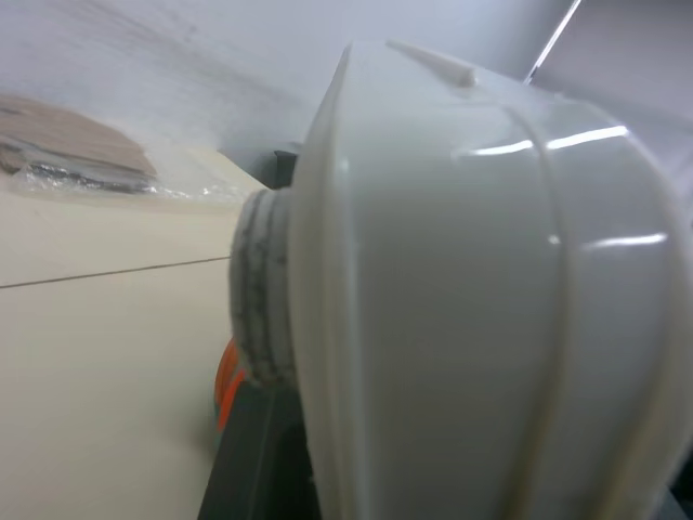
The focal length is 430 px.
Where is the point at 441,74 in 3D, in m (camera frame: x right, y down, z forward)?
(0.018, -0.035, 0.079)

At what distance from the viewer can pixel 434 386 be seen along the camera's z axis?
0.047m

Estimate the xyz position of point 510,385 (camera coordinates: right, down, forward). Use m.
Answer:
(0.018, 0.014, 0.048)

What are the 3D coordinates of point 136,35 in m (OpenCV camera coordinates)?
(-0.339, -0.367, 0.681)

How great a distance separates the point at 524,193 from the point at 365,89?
0.033 metres

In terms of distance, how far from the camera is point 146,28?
0.687 metres

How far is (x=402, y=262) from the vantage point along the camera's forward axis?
48 millimetres

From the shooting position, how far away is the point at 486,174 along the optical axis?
0.167 feet

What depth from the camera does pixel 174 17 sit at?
2.333ft

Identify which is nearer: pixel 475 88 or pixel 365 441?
pixel 365 441

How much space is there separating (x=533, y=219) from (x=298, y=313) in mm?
29

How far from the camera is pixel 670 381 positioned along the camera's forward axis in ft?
0.158

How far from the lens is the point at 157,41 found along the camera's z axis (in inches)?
28.07

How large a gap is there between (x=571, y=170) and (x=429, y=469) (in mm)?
39

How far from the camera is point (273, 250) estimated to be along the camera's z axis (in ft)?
0.160

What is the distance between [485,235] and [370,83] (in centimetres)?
3.7

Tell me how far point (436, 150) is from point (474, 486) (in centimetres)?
4.1

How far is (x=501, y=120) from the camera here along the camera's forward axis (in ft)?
0.198

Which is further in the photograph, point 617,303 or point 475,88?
point 475,88

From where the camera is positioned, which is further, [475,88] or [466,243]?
[475,88]

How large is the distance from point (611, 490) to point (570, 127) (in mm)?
47
